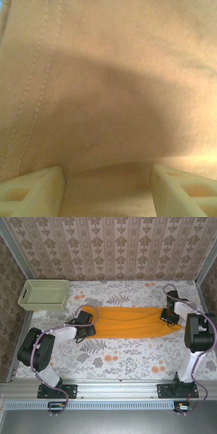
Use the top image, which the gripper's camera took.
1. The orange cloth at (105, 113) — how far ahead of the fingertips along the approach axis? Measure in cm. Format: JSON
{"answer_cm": 1.4}
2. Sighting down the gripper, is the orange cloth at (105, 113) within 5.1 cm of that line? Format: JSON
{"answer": true}
